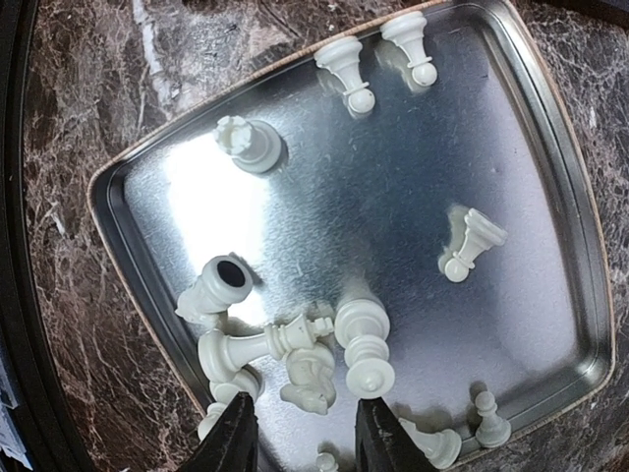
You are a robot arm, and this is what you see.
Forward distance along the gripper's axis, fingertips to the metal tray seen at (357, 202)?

4.2 cm

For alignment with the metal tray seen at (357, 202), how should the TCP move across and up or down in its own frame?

right 1.7 cm, up 5.0 cm

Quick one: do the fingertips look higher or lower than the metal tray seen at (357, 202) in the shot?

lower

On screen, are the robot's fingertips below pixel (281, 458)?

no

